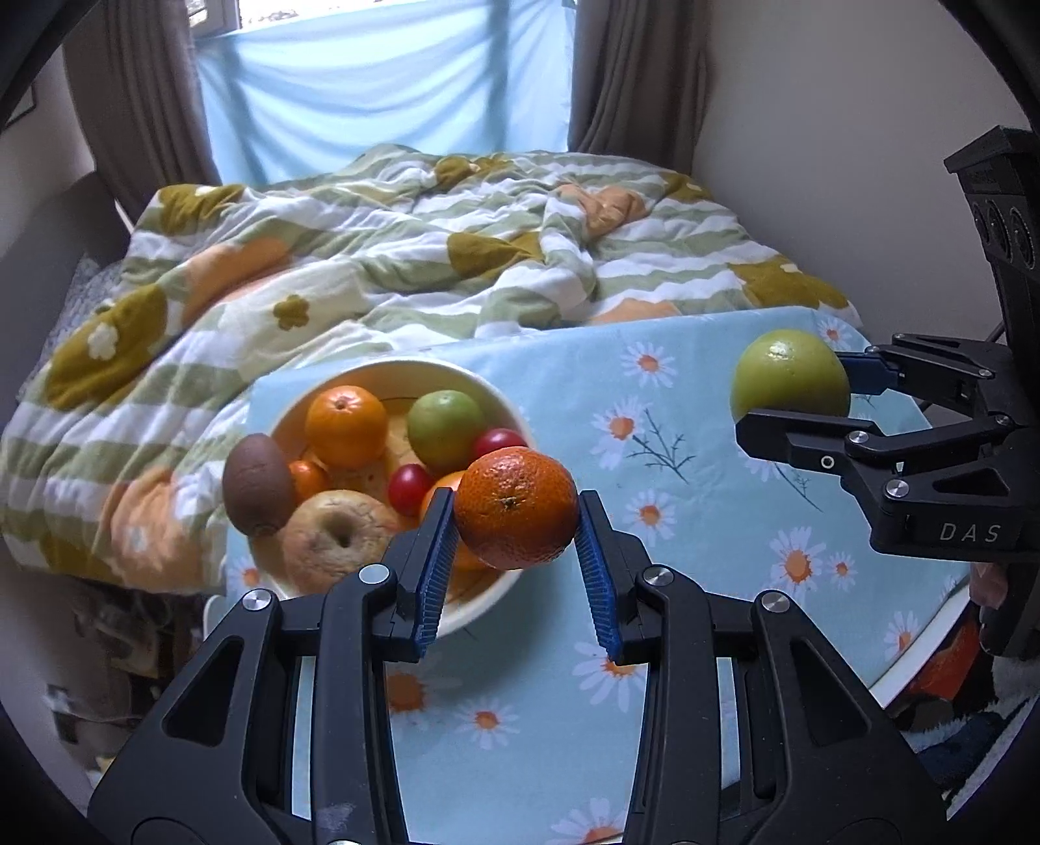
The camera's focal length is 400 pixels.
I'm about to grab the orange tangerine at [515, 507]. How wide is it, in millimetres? about 34 millimetres
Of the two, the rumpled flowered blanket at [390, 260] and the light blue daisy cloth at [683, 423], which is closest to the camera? the light blue daisy cloth
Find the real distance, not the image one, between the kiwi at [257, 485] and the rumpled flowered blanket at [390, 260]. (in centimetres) about 56.1 centimetres
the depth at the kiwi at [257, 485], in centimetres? about 19.0 centimetres
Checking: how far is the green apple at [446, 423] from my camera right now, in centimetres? about 23.8 centimetres
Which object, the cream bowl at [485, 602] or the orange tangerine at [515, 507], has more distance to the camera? the cream bowl
